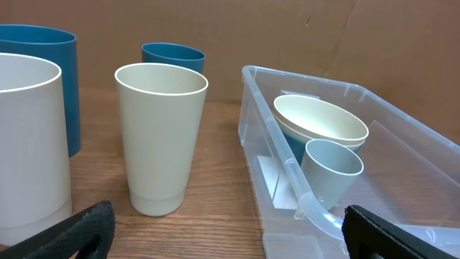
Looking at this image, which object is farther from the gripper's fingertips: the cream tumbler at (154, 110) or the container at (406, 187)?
container
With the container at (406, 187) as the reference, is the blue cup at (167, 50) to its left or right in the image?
left
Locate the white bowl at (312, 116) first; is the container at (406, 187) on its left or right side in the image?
right
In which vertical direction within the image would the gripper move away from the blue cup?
down
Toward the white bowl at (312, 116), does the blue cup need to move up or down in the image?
down
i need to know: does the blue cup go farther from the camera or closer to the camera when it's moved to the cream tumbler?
closer
